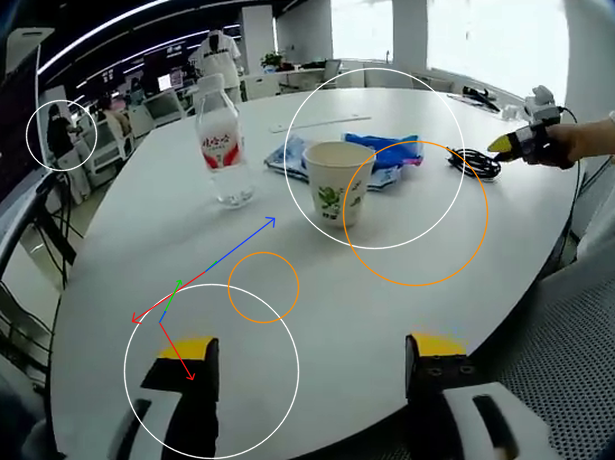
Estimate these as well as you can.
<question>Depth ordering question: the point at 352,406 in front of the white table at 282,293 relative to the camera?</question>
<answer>yes</answer>
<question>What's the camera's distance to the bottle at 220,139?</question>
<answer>243 millimeters</answer>
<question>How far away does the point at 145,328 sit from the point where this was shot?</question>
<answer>178 millimeters</answer>
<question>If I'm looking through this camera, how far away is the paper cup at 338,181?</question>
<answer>221 millimeters</answer>
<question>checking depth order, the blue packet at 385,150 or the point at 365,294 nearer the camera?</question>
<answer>the point at 365,294</answer>
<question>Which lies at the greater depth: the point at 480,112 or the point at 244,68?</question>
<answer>the point at 244,68</answer>
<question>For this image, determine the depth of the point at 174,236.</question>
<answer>276 millimeters</answer>
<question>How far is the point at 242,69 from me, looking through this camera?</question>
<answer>4458 millimeters</answer>
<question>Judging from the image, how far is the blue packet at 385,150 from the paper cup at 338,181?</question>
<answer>196 millimeters</answer>
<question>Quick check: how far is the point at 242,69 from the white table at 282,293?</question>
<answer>5903 millimeters</answer>
